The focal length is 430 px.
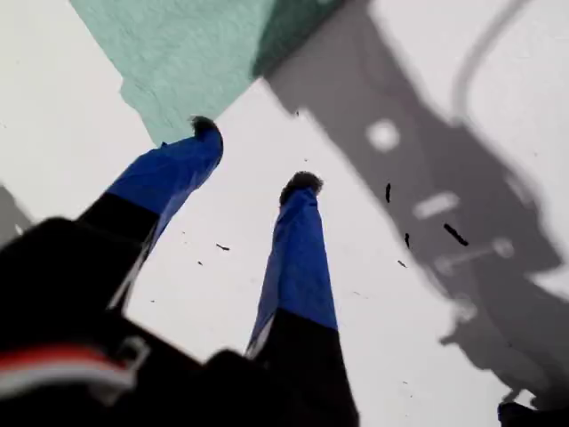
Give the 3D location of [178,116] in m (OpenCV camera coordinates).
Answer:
(-0.061, -0.057, 0.256)

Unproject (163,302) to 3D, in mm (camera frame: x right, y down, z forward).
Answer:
(-100, 75, 369)

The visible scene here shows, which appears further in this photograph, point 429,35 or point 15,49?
point 15,49

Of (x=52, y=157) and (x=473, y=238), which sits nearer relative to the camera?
(x=473, y=238)

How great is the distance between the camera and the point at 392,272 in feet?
0.791

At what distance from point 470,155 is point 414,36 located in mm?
56

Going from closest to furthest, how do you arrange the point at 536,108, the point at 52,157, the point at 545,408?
1. the point at 536,108
2. the point at 545,408
3. the point at 52,157

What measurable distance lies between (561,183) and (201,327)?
0.279m

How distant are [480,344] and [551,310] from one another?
44 millimetres

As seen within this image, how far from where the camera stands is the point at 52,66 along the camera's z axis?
0.931 ft

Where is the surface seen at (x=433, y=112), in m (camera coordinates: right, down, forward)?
(0.065, -0.043, 0.187)

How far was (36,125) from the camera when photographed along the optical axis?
0.326 meters

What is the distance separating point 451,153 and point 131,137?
0.647 feet

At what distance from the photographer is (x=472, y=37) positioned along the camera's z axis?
0.166 metres

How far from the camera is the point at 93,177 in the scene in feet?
1.074

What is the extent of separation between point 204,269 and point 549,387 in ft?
0.732

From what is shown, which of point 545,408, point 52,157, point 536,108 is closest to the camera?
point 536,108

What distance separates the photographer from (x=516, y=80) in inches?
6.57

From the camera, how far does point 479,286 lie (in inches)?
8.68

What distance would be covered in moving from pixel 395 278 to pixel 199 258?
5.61 inches

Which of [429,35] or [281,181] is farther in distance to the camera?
[281,181]

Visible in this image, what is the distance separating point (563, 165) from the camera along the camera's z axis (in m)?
0.175

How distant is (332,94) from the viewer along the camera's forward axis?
20.3cm
